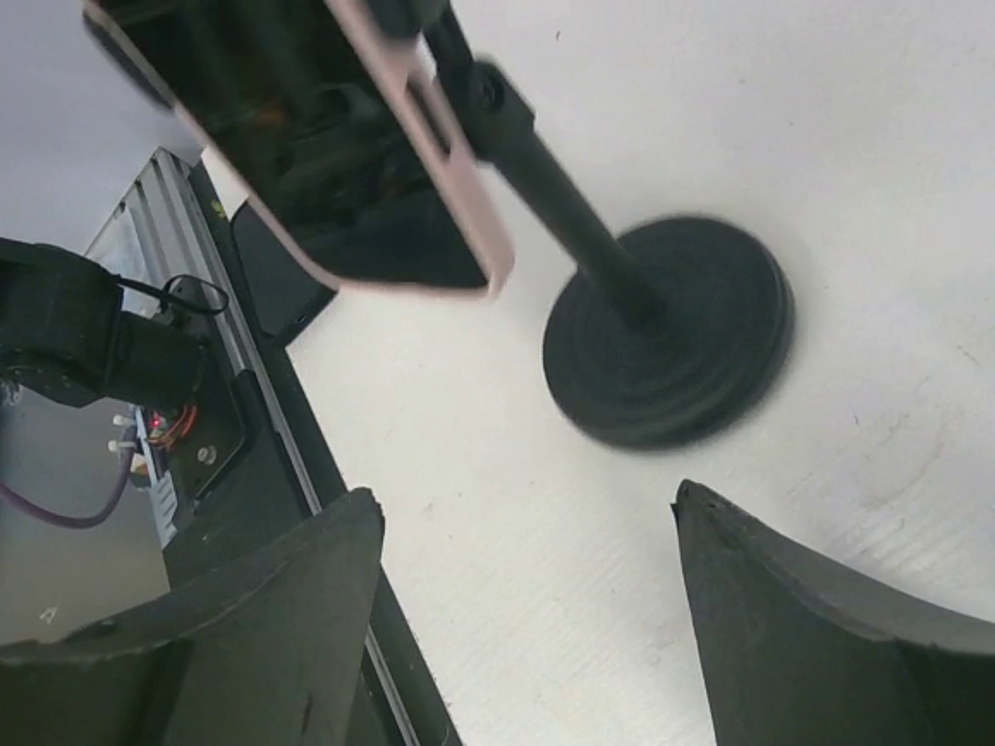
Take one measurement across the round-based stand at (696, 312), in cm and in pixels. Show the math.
Physical size ≈ 11.0 cm
Endpoints: (570, 418), (768, 253)
Apparent size = √((768 - 570)² + (418 - 253)²) = 258 px
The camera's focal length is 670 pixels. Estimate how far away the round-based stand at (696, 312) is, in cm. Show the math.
Depth = focal length · physical size / apparent size = 670 · 11.0 / 258 = 28.6 cm
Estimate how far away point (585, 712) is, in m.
0.284
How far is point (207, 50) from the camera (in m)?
0.145
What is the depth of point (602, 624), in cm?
29.0
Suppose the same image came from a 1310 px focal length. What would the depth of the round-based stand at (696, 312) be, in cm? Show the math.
Depth = focal length · physical size / apparent size = 1310 · 11.0 / 258 = 55.9 cm
